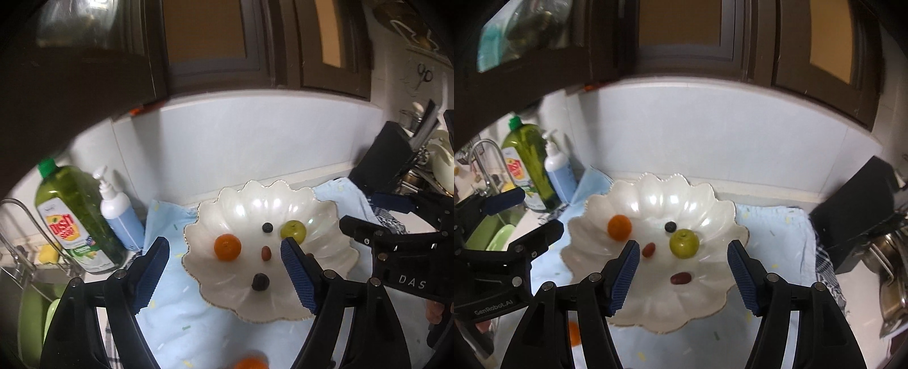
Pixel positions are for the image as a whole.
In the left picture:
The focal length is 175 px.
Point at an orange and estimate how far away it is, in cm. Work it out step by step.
Location: (228, 247)
Endpoints: (213, 247), (241, 247)
Apparent size = 241 - 213 = 28 px
Actual size ≈ 4.6 cm
Distance from the camera = focal length · actual size / apparent size = 175 · 4.6 / 28 = 28.7 cm
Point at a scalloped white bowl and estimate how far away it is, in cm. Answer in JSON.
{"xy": [329, 216], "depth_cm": 28.7}
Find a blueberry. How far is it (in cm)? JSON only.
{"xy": [267, 227], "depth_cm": 32.8}
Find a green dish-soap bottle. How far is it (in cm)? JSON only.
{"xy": [75, 219], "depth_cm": 19.6}
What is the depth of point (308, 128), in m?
0.34
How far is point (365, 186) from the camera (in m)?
0.38
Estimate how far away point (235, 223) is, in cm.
34.7
